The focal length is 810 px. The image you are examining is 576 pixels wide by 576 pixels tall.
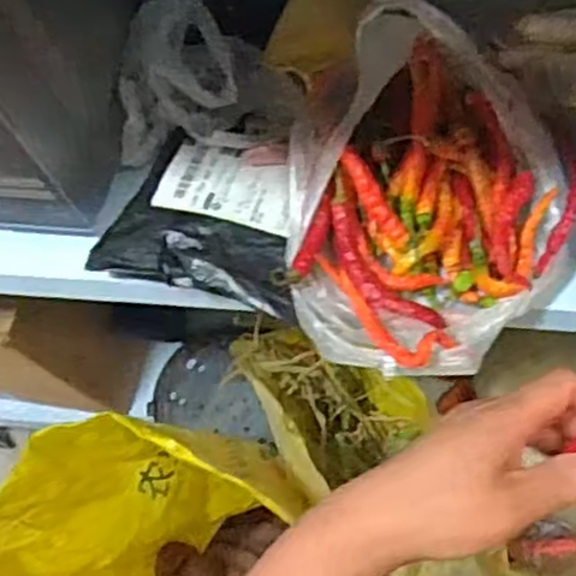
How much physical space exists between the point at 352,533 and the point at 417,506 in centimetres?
2.9

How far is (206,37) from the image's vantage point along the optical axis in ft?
2.284

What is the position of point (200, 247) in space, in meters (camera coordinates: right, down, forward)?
(-0.065, -0.031, 0.641)

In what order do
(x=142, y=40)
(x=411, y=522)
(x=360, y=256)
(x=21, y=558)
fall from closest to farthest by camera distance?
1. (x=411, y=522)
2. (x=360, y=256)
3. (x=142, y=40)
4. (x=21, y=558)

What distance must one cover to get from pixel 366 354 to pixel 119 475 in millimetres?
401

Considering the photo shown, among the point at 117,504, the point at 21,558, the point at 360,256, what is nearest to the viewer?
the point at 360,256

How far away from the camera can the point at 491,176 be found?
0.629 m

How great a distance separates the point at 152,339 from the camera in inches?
47.70

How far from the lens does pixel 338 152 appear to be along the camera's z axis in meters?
0.609

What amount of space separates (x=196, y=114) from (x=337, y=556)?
0.464 meters

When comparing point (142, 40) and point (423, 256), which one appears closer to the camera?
point (423, 256)

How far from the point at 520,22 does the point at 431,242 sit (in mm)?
195

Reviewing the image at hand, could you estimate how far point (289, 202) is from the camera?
635 mm

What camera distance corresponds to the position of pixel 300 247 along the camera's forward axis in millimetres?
611

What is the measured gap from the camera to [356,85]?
0.621 metres

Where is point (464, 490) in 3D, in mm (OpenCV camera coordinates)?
(74, 85, 330)

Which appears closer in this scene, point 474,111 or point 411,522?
point 411,522

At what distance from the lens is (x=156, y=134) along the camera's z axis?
72.3cm

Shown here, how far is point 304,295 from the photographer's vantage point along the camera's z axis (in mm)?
615

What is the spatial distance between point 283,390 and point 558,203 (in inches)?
19.08

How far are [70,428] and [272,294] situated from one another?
312 millimetres

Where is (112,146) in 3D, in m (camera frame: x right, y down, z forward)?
(-0.142, -0.117, 0.707)

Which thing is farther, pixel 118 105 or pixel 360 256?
pixel 118 105
